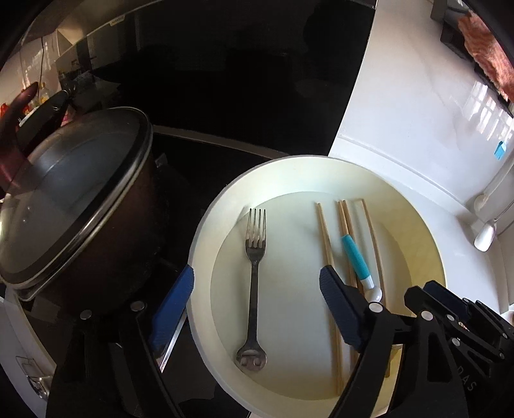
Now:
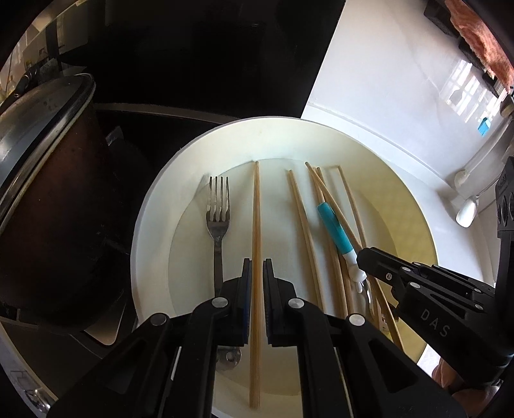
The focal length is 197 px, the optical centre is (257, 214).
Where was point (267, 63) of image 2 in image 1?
[299, 100]
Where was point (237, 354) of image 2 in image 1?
[263, 360]
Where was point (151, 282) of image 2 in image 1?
[199, 297]
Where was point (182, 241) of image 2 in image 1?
[223, 263]
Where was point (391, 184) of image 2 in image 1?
[409, 216]
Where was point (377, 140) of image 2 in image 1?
[400, 169]
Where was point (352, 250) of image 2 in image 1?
[369, 276]
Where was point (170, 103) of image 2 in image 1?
[208, 130]
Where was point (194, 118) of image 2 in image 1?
[231, 146]
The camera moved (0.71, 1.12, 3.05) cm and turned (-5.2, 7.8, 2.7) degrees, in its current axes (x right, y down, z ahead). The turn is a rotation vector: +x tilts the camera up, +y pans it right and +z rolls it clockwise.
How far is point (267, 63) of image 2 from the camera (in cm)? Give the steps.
In image 1: (299, 100)
Lens distortion: too large to triangulate
Estimated depth ~ 20.7 cm
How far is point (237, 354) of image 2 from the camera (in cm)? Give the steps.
In image 1: (263, 360)
Lens distortion: too large to triangulate
Estimated depth ~ 12.8 cm
